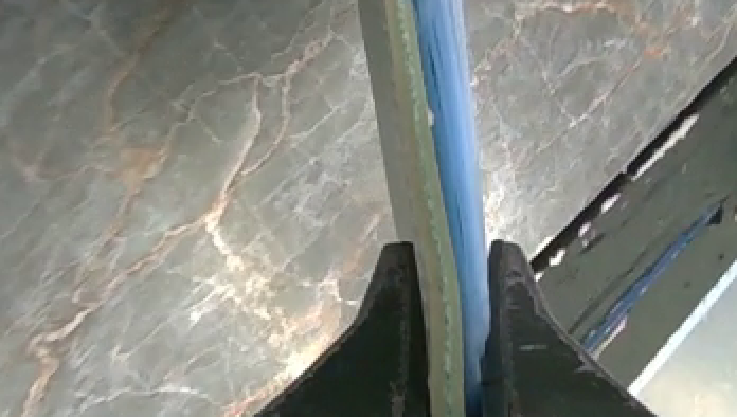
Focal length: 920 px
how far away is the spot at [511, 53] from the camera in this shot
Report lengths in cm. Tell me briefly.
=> Approximately 28.5 cm.
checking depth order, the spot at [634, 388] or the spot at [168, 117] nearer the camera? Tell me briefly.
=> Pretty sure it's the spot at [168, 117].
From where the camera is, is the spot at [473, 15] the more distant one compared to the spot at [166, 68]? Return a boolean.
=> True
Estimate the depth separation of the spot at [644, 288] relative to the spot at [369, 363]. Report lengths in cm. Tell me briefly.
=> Around 30.6 cm, I think.
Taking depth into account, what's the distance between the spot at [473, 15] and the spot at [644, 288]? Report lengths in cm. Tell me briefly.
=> Best guess: 18.6 cm.
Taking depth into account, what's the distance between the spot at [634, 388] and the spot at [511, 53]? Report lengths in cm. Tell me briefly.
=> ~21.7 cm
